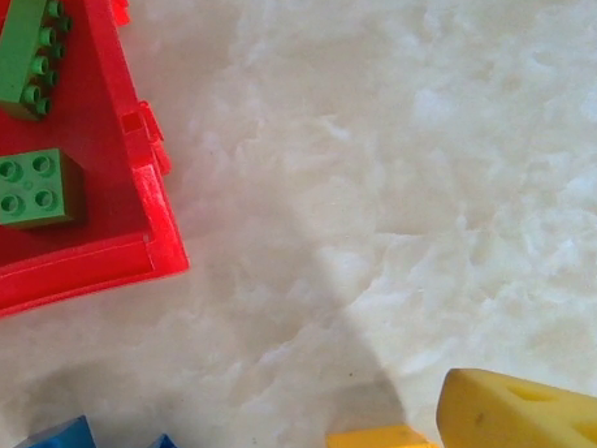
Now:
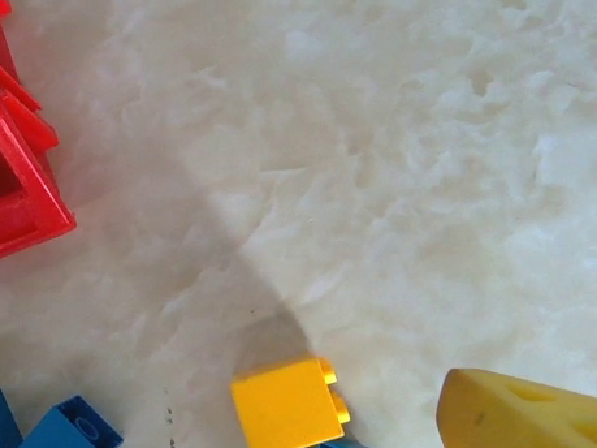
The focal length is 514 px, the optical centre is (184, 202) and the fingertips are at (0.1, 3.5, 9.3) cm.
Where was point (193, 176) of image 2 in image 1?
[304, 227]
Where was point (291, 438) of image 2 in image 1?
out of view
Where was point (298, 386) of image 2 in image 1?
out of view
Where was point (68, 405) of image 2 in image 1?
out of view
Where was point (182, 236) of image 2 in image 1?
[287, 287]
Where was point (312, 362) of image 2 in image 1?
[424, 446]
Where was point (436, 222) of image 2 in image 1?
[548, 311]
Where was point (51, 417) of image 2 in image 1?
out of view
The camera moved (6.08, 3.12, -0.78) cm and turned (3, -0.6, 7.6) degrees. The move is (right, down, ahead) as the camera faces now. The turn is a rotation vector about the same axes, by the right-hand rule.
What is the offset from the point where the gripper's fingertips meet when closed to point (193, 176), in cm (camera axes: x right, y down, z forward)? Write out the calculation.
Same point in image 1: (304, 227)
Lens distortion: small
With the camera's turn undone = (304, 227) rotated by (-3, 0.6, -7.6) degrees = (314, 238)
Parallax in x = 314 - 193 = 121 px
Pixels from centre = 314 - 184 = 130 px
Depth = (focal length · move right - pixels from centre · move ahead) / parallax = (514 · 6.08 - 130 · (-0.78)) / 121 = (3125.12 - (-101.4)) / 121 = 3226.52 / 121 = 26.7 cm
Right of the camera = (x - centre x) · depth / focal length = (193 - 184) · 26.7 / 514 = 0.5 cm
Down from the camera = (y - centre y) · depth / focal length = (176 - 202) · 26.7 / 514 = -1.4 cm
Offset = (right, down, depth) - fingertips = (0.5, -1.4, 26.7) - (0.1, 3.5, 9.3) = (0.4, -4.9, 17.4) cm
Between the fingers? no
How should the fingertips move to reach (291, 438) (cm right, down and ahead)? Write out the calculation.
Same point in image 1: out of view, so can't triangulate
Estimated depth ≈ 20.3 cm
Right of the camera = (x - centre x) · depth / focal length = (291 - 184) · 20.3 / 514 = 4.2 cm
Down from the camera = (y - centre y) · depth / focal length = (438 - 202) · 20.3 / 514 = 9.3 cm
Offset = (right, down, depth) - fingertips = (4.2, 9.3, 20.3) - (0.1, 3.5, 9.3) = (4.1, 5.8, 11.0) cm
Between the fingers? no
